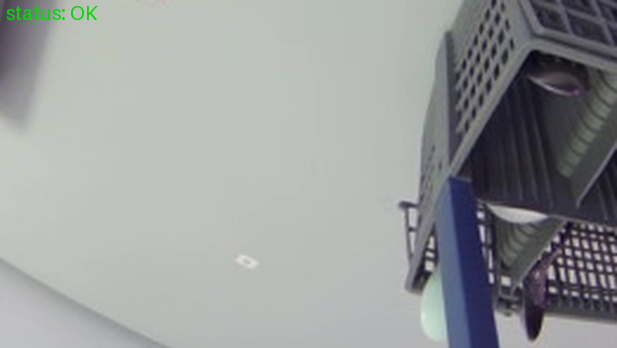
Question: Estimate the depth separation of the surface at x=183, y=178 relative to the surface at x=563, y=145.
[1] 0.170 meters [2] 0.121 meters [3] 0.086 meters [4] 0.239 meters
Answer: 1

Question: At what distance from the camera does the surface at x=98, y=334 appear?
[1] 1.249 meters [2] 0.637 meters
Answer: 2

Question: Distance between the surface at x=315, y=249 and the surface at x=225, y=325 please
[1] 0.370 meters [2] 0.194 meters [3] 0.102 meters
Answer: 2

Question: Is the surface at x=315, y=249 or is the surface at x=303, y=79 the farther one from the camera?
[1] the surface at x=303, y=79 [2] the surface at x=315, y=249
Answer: 2

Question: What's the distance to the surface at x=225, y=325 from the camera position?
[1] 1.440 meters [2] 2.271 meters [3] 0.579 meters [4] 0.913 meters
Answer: 3

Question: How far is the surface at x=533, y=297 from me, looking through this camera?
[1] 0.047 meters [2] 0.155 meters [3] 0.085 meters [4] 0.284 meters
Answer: 4

